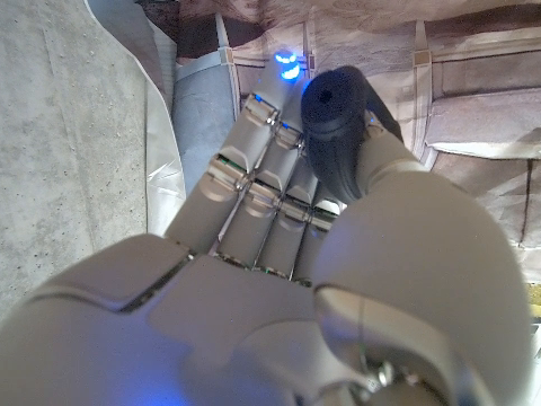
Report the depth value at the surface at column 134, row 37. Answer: 47 cm
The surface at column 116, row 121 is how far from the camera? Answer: 50 cm
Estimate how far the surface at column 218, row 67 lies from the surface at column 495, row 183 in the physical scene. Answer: 56 cm
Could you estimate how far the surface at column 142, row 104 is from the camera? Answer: 55 cm
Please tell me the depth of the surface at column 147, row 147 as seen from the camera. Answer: 57 cm
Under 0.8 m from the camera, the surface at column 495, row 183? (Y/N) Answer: Y
